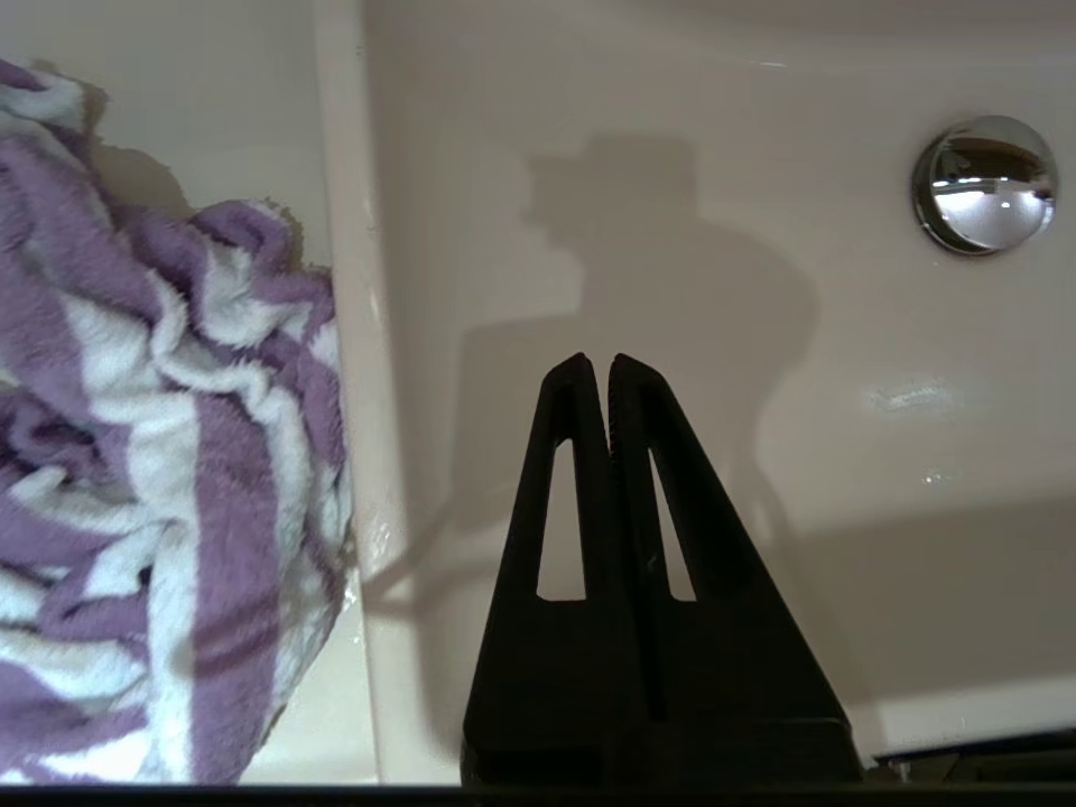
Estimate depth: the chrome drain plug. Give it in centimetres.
33.3
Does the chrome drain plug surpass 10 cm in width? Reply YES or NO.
NO
